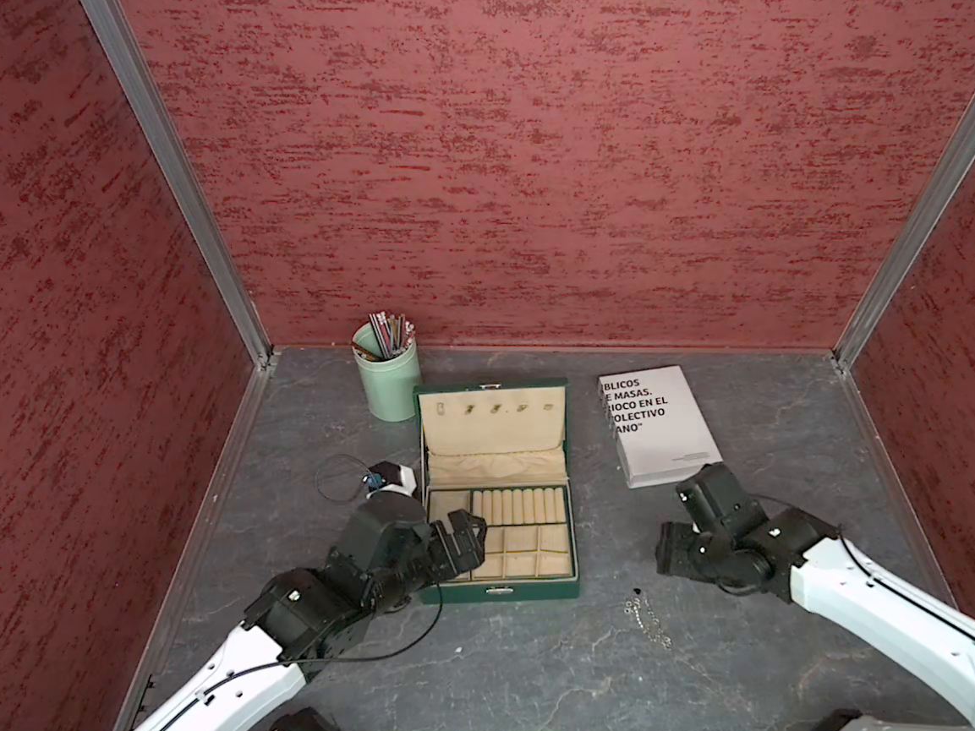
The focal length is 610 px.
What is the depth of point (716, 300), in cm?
117.9
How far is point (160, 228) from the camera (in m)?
0.942
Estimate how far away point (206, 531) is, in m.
1.018
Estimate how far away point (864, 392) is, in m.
1.219
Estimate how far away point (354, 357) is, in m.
1.023
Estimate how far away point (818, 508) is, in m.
1.010
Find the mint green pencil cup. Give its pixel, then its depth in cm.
(391, 384), 103.5 cm
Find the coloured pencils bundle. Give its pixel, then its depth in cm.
(392, 334), 106.1 cm
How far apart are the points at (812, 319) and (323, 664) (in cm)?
108.3
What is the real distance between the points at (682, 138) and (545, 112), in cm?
21.3
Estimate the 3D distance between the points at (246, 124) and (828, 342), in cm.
113.6
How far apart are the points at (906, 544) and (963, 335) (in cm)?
34.0
